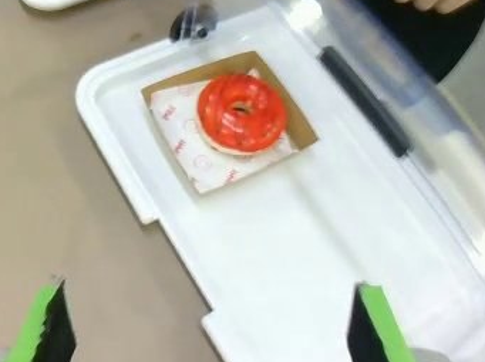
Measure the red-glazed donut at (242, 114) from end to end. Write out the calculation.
Real span ≈ 8.9 cm
Opposite edges: (198, 114), (285, 114)
Apparent span = 285 - 198 = 87 px
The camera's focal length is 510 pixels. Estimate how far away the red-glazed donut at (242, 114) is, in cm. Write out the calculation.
Depth = focal length × real span / apparent span = 510 × 8.9 / 87 = 52.2 cm
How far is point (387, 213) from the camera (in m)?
0.52
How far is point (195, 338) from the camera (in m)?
0.44
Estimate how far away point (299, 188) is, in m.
0.52
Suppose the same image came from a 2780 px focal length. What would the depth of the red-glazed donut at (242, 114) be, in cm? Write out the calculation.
Depth = focal length × real span / apparent span = 2780 × 8.9 / 87 = 284.4 cm
